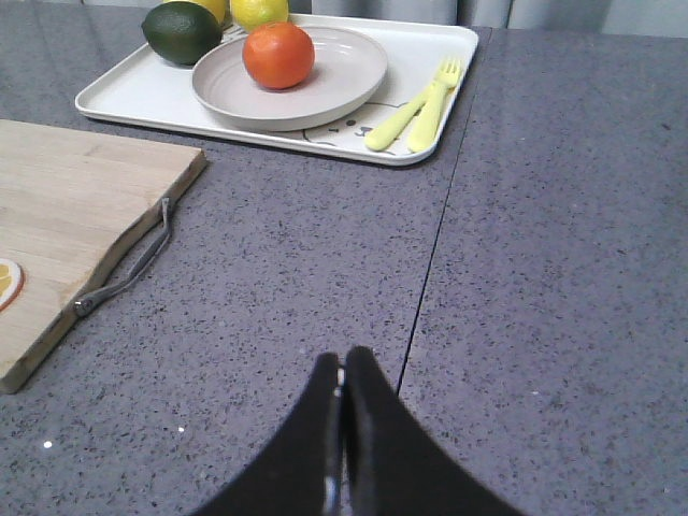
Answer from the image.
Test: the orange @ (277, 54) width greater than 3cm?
yes
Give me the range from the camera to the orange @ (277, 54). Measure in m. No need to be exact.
Roughly 0.51m.
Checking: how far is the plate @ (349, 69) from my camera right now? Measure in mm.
I'd estimate 579mm.
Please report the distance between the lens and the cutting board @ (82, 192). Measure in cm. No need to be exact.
Around 43cm.
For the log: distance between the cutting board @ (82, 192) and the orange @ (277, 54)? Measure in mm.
Roughly 220mm in a straight line.
